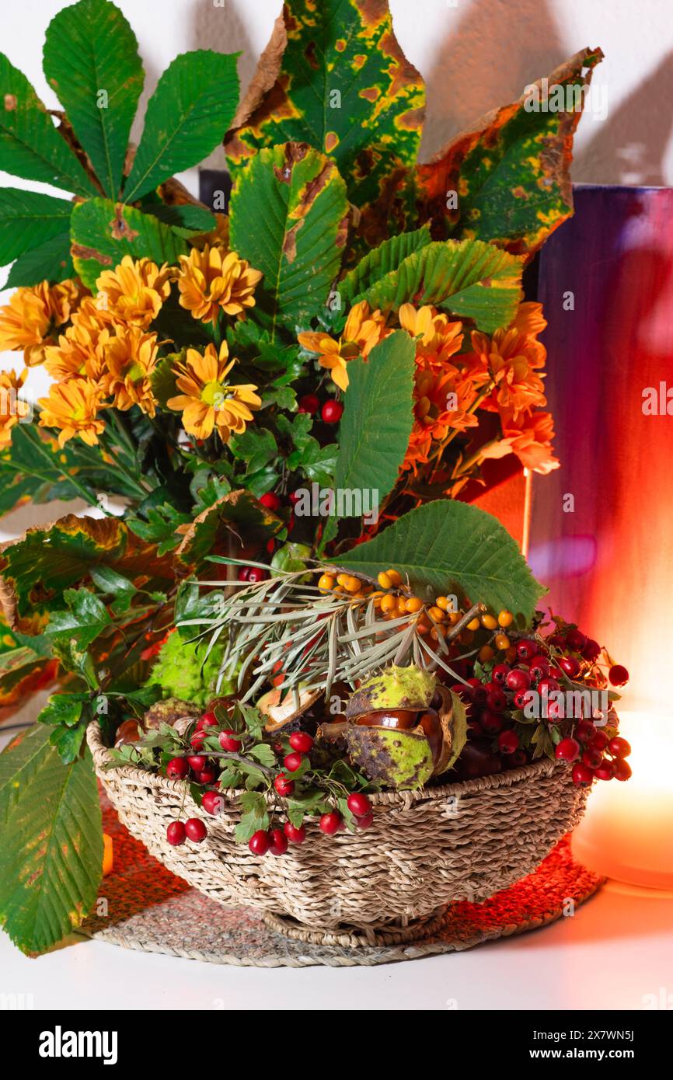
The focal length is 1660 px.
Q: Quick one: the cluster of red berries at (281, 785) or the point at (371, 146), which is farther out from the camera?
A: The point at (371, 146) is the farther one.
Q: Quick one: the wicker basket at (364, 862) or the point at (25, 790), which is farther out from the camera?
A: The point at (25, 790) is the farther one.
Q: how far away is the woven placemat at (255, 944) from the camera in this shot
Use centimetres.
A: Roughly 88.8 cm from the viewpoint.
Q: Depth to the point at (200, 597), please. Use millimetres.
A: I'd estimate 916 mm.
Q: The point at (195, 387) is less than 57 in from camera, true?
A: yes
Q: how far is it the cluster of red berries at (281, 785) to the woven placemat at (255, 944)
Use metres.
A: That's roughly 0.141 m.
